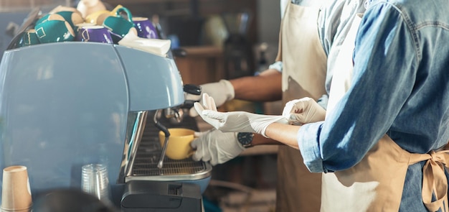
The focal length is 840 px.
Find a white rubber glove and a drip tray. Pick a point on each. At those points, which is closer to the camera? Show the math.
White rubber glove: at (235, 118), depth ≈ 214.8 cm
Drip tray: at (169, 165), depth ≈ 236.8 cm
Comparison: 214.8 < 236.8
Answer: white rubber glove
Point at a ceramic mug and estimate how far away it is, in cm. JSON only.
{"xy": [54, 31], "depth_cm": 220.3}
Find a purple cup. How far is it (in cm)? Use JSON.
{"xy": [94, 34], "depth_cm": 219.9}
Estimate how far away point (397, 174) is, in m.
2.042
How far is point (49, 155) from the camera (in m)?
2.149
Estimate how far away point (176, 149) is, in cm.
241.1
